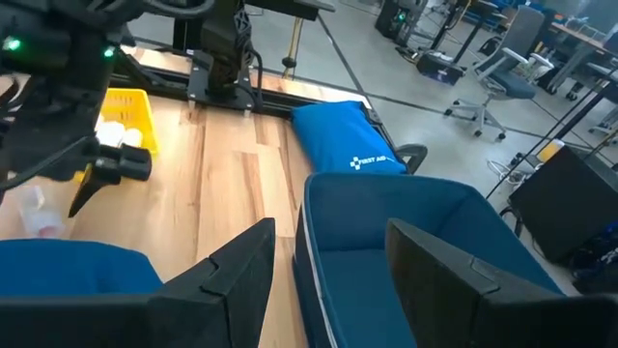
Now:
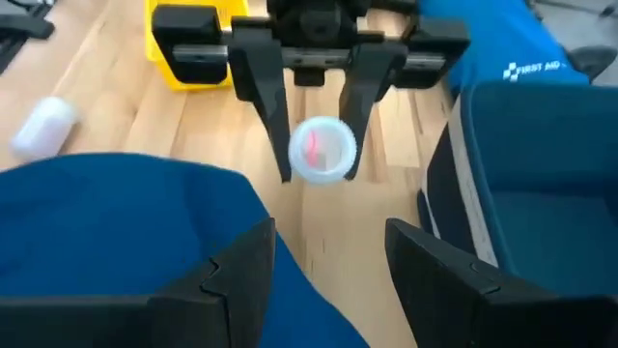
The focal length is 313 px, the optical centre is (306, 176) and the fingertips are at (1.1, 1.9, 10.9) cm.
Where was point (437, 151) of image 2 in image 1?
[298, 223]
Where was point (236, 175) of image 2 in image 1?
[134, 251]
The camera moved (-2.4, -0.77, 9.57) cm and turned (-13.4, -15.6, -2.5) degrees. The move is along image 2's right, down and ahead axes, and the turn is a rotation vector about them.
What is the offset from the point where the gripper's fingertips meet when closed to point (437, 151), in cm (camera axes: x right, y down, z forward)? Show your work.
In image 1: (298, 223)
Lens distortion: small
With the camera's turn undone = (298, 223) rotated by (13.4, 15.6, 2.5) degrees = (384, 151)
Disparity in x = 384 - 437 = -53 px
Pixels from centre = 384 - 306 = 78 px
Depth = (focal length * move right - pixels from centre * move ahead) / disparity = (313 * (-2.4) - 78 * 9.57) / (-53) = (-751.2 - 746.46) / (-53) = -1497.66 / (-53) = 28.3 cm
Right of the camera = (x - centre x) * depth / focal length = (437 - 306) * 28.3 / 313 = 11.8 cm
Down from the camera = (y - centre y) * depth / focal length = (151 - 176) * 28.3 / 313 = -2.3 cm
Offset = (right, down, depth) - fingertips = (11.8, -2.3, 28.3) - (1.1, 1.9, 10.9) = (10.7, -4.2, 17.4) cm
Would closing now pinch that exact spot? no
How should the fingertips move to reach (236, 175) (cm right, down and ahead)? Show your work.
In image 1: (134, 251)
Lens distortion: small
With the camera's turn undone = (134, 251) rotated by (13.4, 15.6, 2.5) degrees = (234, 168)
Disparity in y = 168 - 175 = -7 px, too small to triangulate
Depth by eye: about 25.9 cm
Right of the camera = (x - centre x) * depth / focal length = (236 - 306) * 25.9 / 313 = -5.8 cm
Down from the camera = (y - centre y) * depth / focal length = (175 - 176) * 25.9 / 313 = -0.1 cm
Offset = (right, down, depth) - fingertips = (-5.8, -0.1, 25.9) - (1.1, 1.9, 10.9) = (-6.9, -2.0, 15.0) cm
Would closing now pinch that exact spot? no
